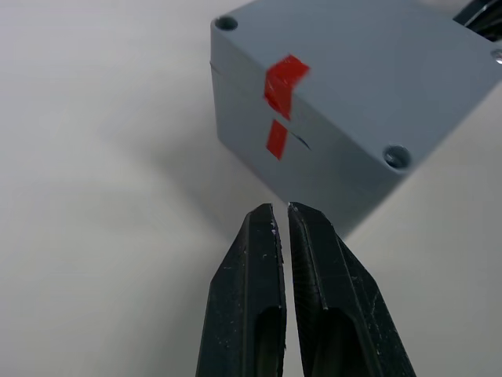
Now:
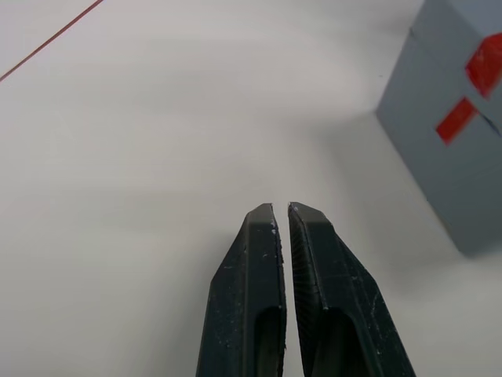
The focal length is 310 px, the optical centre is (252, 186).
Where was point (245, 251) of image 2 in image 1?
on the gripper
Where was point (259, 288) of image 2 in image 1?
on the gripper
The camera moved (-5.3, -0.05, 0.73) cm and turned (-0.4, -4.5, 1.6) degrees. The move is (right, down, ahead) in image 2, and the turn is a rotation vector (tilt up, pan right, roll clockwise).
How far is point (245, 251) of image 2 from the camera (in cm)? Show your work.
In image 1: it moves with the camera, so can't triangulate
Depth by eye ≈ 7.0 cm
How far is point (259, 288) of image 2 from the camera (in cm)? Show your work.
In image 1: it moves with the camera, so can't triangulate
Depth by eye ≈ 6.1 cm
